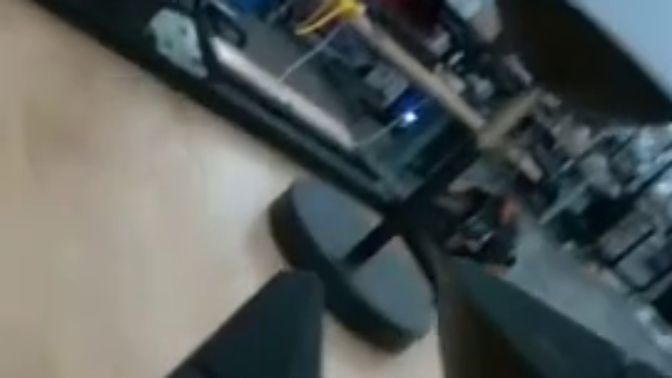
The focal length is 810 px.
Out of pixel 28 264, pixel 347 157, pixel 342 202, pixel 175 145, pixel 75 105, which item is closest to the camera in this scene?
pixel 28 264

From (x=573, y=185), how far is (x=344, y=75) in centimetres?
201.0

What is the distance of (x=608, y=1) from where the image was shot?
0.48 meters

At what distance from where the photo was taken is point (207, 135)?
611mm

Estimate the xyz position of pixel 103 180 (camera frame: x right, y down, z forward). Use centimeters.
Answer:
(-13.1, -0.5, 44.7)

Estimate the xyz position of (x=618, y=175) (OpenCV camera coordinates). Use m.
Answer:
(1.951, -0.103, 5.661)

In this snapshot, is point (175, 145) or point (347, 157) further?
point (347, 157)

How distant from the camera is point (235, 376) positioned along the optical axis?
0.07 meters

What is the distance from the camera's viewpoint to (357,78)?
4.67m

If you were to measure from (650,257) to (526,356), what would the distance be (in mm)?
5687

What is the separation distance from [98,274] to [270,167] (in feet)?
0.96

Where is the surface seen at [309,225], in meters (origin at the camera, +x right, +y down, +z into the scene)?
(-0.019, 0.024, 0.561)

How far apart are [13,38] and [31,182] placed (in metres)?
0.13

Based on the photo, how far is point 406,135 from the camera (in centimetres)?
312.5

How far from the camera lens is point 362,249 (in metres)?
0.60

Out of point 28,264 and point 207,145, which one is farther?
point 207,145

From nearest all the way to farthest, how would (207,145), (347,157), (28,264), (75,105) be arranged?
1. (28,264)
2. (75,105)
3. (207,145)
4. (347,157)

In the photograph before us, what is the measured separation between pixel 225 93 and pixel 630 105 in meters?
0.31

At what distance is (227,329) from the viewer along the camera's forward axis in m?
0.08

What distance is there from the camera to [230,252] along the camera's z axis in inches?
19.84

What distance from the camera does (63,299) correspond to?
0.35 meters

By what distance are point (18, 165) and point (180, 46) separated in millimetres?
256

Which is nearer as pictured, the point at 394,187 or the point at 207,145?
the point at 207,145
